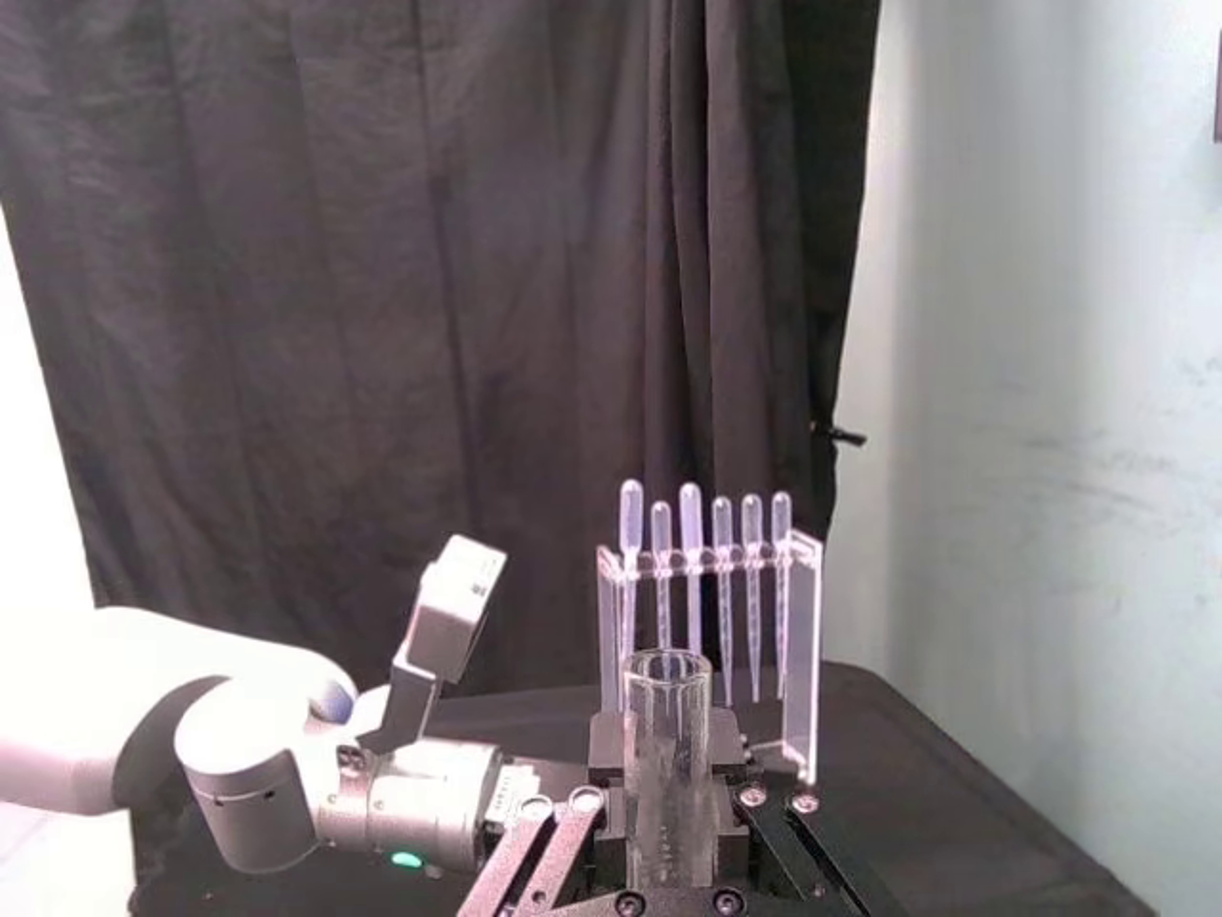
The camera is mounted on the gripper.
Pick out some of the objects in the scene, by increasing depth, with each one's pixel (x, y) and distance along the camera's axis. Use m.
plastic pipette: [631, 539], 0.526 m
plastic pipette: [661, 514], 0.531 m
plastic pipette: [692, 524], 0.538 m
black curtain: [319, 295], 1.168 m

